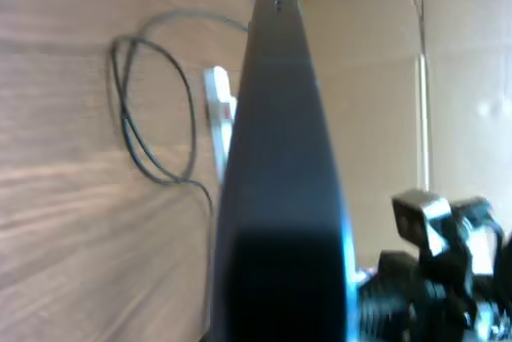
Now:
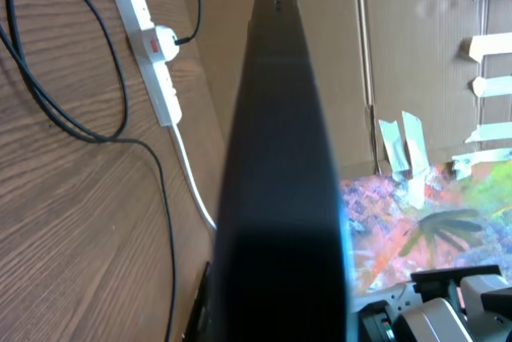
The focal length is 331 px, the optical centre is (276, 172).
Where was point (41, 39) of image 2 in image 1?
[142, 96]
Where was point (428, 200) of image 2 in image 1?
hidden
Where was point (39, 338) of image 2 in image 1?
[72, 341]
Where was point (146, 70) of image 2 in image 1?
[215, 131]
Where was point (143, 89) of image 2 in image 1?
[210, 146]
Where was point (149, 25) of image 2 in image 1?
[227, 97]
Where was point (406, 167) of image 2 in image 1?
hidden
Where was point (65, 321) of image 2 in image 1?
[96, 333]
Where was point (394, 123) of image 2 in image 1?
hidden
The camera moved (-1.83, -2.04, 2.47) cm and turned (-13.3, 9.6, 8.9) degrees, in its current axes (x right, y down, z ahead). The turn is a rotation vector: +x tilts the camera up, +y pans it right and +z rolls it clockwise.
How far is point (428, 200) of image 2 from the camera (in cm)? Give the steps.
In image 1: hidden, so can't triangulate
Estimated depth ≈ 106.9 cm
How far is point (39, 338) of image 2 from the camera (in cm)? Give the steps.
In image 1: (72, 341)
Lens distortion: small
With the camera's turn undone = (72, 341) rotated by (13.3, -9.6, -8.9) degrees = (37, 299)
Parallax in y = 299 − 338 = -39 px
Pixels from centre = 299 − 172 = 127 px
Depth = (focal length × move down − pixels from centre × move ahead) / parallax = (331 × (-2.04) − 127 × 2.47) / (-39) = (-675.24 − 313.69) / (-39) = -988.93 / (-39) = 25.4 cm
